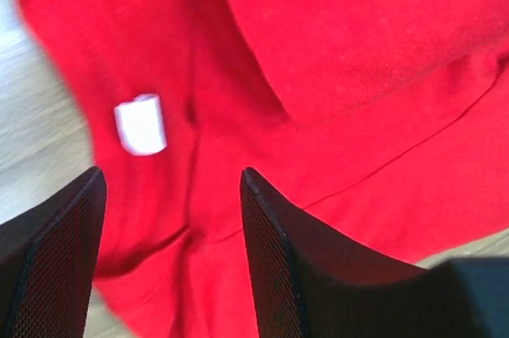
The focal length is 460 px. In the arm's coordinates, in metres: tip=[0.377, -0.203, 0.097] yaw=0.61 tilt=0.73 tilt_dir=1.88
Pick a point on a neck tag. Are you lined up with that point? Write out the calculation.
Neck tag: pixel (141, 125)
Where the gripper would land if lowered vertically: (140, 137)
Error right in the image: about 0.000 m
Error up in the image: about 0.006 m
Image right, in the arm's axes = (cos(yaw), sin(yaw)) = (cos(0.61), sin(0.61)) = (0.820, 0.573)
Image up, in the arm's axes = (-sin(yaw), cos(yaw)) = (-0.573, 0.820)
Move = error right * image right + error up * image up = 0.000 * (0.820, 0.573) + 0.006 * (-0.573, 0.820) = (-0.003, 0.005) m
Target = tip + move = (0.377, -0.203) + (-0.003, 0.005) = (0.374, -0.198) m
Distance to move = sqrt((-0.003)^2 + 0.005^2) = 0.006 m
Lined up (within 0.02 m)? 0.006 < 0.02, so yes
